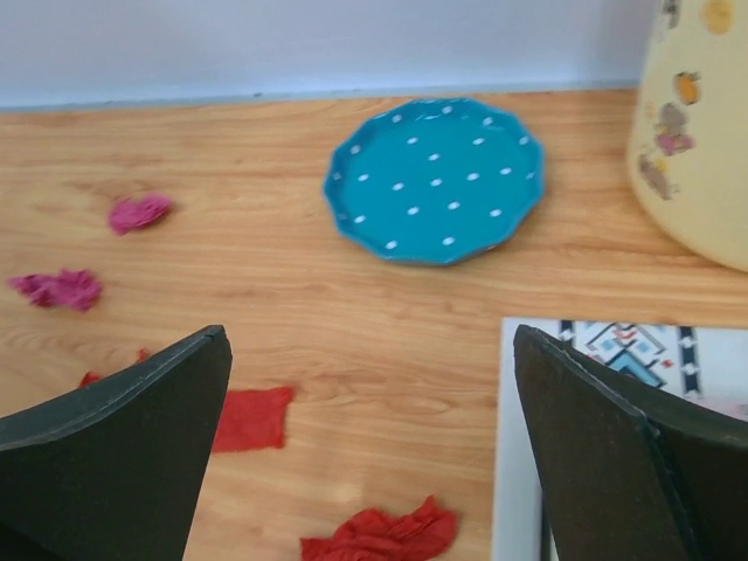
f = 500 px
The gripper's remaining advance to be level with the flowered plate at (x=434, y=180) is 11.1 inches.
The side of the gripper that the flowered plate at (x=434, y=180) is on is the right.
